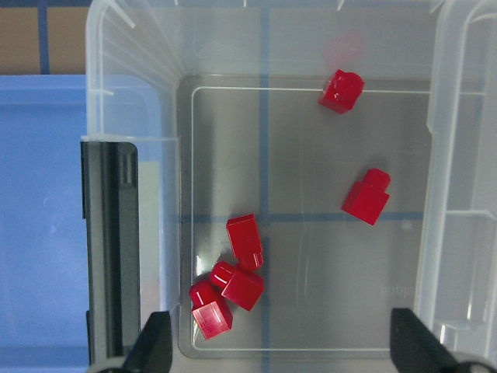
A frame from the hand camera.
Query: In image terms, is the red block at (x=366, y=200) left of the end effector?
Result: no
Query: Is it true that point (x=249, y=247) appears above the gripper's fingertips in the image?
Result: Yes.
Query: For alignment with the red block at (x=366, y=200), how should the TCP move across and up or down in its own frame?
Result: Right: 10.6 cm, up: 2.1 cm.
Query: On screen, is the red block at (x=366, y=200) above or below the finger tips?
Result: Above.
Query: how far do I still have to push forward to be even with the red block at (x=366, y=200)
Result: About 21.7 cm.
